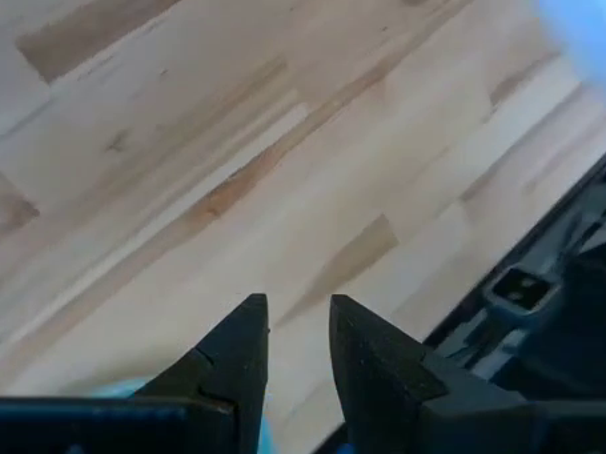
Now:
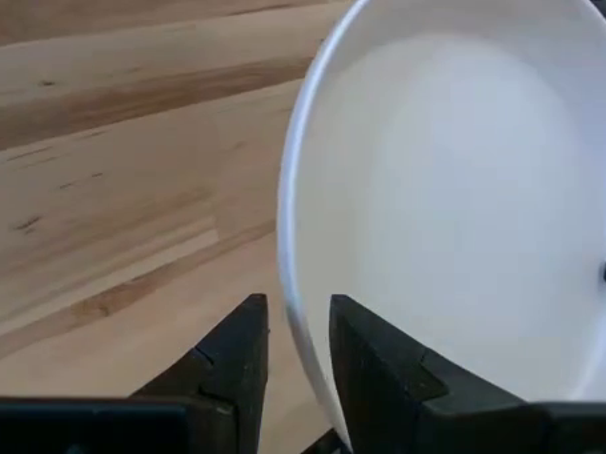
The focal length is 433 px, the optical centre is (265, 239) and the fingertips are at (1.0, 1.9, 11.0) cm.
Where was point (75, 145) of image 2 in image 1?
[135, 46]
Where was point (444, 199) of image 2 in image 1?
out of view
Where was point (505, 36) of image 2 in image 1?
out of view
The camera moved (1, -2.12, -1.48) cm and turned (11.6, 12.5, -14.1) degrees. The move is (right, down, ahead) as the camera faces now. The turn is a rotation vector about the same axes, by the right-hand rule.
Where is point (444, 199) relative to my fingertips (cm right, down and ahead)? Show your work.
In image 1: out of view, so can't triangulate
Depth by eye ≈ 15.5 cm
Right of the camera = (x − centre x) × depth / focal length = (444 − 265) × 15.5 / 433 = 6.4 cm
Down from the camera = (y − centre y) × depth / focal length = (199 − 239) × 15.5 / 433 = -1.4 cm
Offset = (right, down, depth) − fingertips = (6.4, -1.4, 15.5) − (1.0, 1.9, 11.0) = (5.4, -3.3, 4.5) cm
Between the fingers? no
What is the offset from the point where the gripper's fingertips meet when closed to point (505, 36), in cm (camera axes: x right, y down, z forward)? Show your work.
In image 1: out of view, so can't triangulate
Depth by eye ≈ 16.0 cm
Right of the camera ≈ 9.0 cm
Down from the camera ≈ -7.6 cm
Offset = (right, down, depth) − fingertips = (9.0, -7.6, 16.0) − (1.0, 1.9, 11.0) = (8.0, -9.5, 5.0) cm
Between the fingers? no
